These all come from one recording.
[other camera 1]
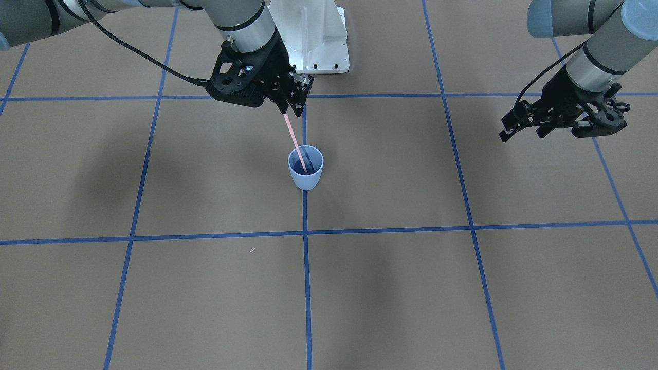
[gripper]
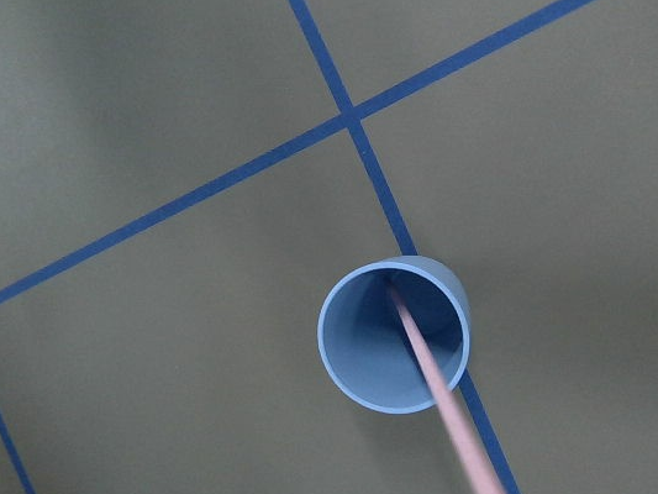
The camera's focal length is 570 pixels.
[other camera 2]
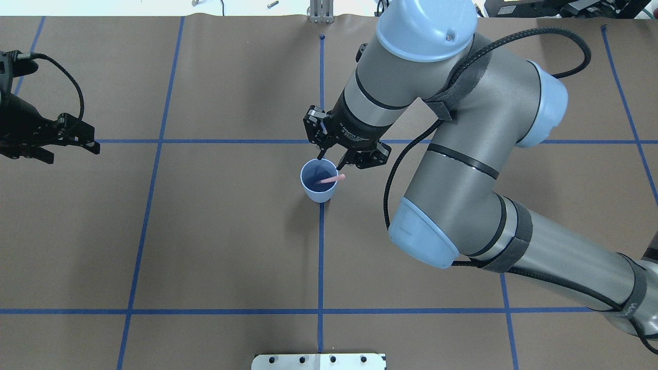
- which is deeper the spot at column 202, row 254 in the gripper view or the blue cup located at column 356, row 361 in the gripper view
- I'd go with the spot at column 202, row 254 in the gripper view.
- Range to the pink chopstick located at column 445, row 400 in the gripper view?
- Close to 24.2 cm.
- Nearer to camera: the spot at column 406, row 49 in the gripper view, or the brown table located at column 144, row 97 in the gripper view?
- The spot at column 406, row 49 in the gripper view, it seems.
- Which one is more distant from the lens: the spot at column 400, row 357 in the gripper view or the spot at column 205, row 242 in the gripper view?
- The more distant is the spot at column 205, row 242 in the gripper view.
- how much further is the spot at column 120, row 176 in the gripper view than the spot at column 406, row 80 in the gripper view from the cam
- Approximately 7.7 cm.
